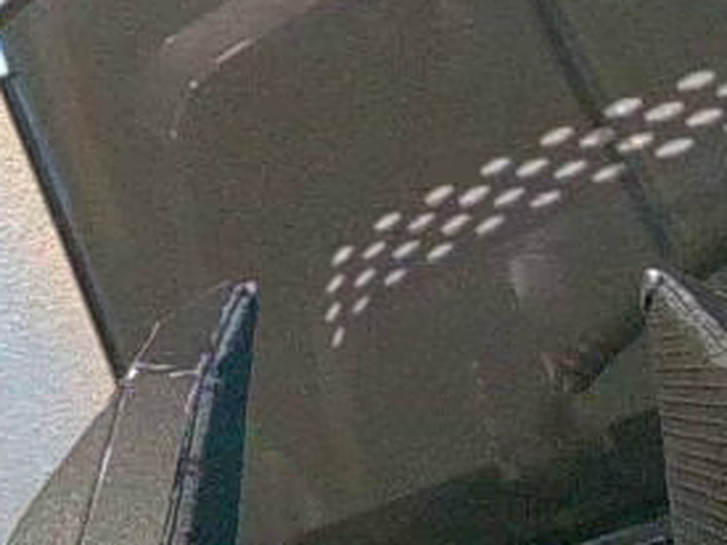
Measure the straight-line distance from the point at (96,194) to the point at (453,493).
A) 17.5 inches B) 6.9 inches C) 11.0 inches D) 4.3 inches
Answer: B
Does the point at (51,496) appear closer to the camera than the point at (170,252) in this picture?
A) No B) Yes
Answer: B
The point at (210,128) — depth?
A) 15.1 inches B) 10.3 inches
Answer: A
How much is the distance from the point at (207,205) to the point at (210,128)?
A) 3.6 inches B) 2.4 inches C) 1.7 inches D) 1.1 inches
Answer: D
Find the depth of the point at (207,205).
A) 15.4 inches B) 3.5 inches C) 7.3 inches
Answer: A
